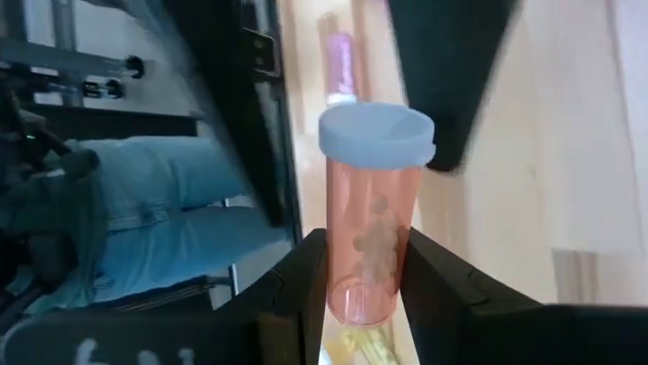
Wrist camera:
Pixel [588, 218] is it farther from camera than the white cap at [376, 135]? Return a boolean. true
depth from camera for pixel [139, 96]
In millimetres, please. 2662
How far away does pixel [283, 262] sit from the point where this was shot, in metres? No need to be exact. 0.08
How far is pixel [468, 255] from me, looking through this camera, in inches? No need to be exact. 10
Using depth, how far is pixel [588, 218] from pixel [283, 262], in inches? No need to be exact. 8
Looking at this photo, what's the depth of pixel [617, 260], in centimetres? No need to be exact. 19
